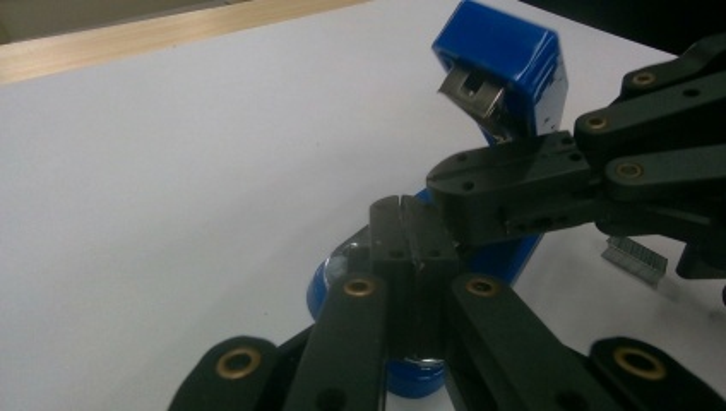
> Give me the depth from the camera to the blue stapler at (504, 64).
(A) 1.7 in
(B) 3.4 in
B
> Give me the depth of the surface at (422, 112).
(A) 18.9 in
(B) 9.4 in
B
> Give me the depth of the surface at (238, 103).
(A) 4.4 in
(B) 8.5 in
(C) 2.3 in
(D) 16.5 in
B
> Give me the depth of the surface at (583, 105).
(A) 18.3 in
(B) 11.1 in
B
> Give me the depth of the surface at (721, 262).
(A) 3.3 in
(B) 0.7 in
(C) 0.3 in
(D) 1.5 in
A
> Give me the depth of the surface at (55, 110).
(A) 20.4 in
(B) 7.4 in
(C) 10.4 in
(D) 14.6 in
B
